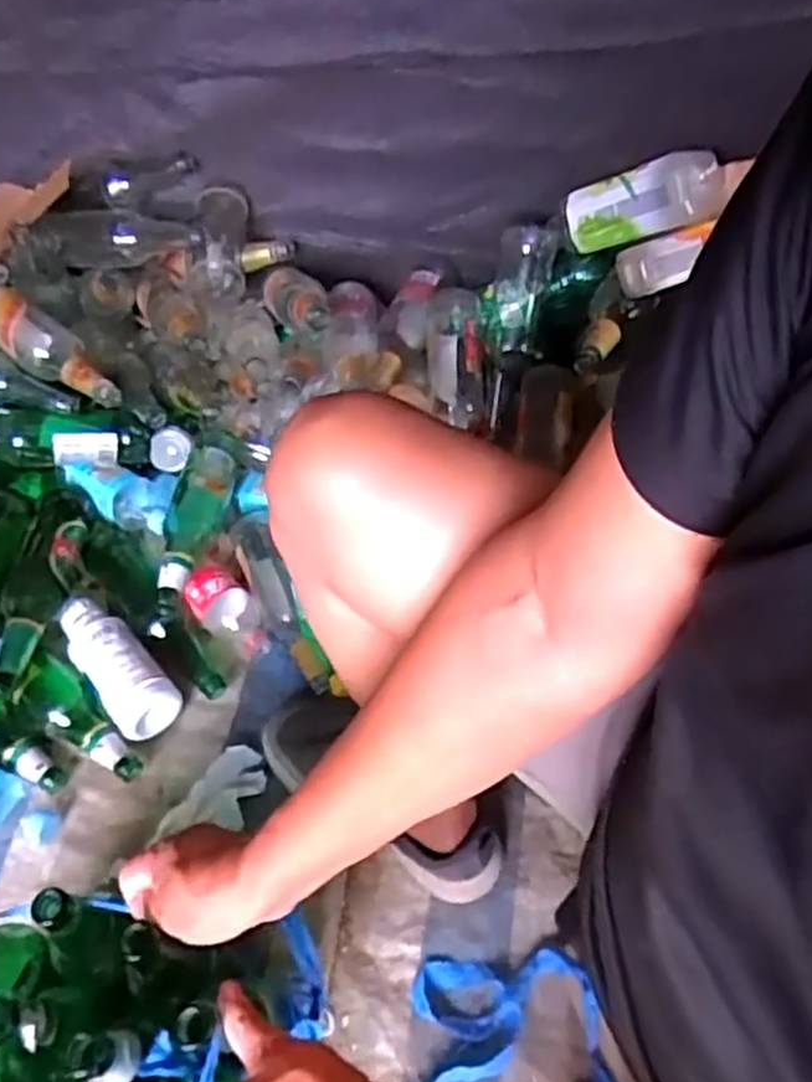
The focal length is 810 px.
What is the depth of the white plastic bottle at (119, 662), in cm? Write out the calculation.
Edges: (68, 599), (165, 731)
True size ≈ 18.5 cm
Apparent size = sqrt((165 - 68)^2 + (731 - 599)^2) = 164 px
Depth = focal length * true size / apparent size = 810 * 18.5 / 164 = 91.4 cm
